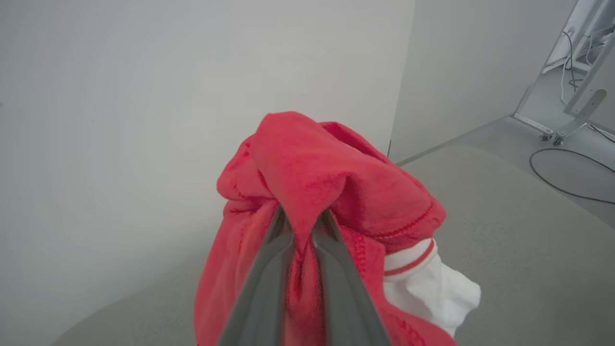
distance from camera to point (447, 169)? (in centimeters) It's about 59.3 cm away.
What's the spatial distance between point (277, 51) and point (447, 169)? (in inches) Roughly 19.3 in in a straight line.
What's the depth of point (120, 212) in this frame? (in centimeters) About 48.1 cm from the camera.
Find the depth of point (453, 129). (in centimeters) Around 103.2 cm.
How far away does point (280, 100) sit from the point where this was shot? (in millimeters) It's roughly 505 mm from the lens.
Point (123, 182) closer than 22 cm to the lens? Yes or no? No.
